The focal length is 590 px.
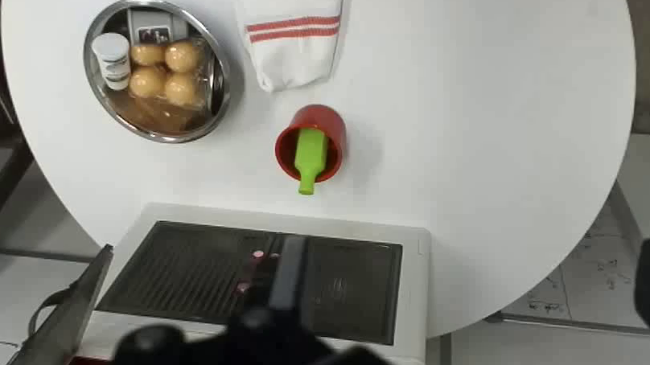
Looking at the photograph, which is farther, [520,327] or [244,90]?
[520,327]

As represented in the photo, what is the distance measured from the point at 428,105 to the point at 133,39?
1.300 ft

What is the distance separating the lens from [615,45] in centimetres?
70.5

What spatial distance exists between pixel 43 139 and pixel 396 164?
0.562 meters

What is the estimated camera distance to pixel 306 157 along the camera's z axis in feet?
2.525

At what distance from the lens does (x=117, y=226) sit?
1040mm

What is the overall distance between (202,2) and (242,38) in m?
0.067

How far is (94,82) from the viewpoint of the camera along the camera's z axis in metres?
0.827

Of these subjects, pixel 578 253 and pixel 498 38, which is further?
pixel 578 253

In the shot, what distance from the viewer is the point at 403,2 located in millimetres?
730

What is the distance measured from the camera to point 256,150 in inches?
35.19

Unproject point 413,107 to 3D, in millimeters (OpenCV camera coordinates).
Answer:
(122, -103, 803)

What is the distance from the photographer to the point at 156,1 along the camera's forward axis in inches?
29.15

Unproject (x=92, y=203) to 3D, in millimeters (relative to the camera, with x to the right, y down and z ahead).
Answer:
(-391, 35, 1021)

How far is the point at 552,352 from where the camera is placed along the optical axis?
1.120 meters

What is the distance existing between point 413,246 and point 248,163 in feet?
0.920

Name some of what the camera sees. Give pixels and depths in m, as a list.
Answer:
- red cup (319, 116): 0.791 m

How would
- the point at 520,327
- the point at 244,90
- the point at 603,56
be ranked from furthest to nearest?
the point at 520,327 → the point at 244,90 → the point at 603,56
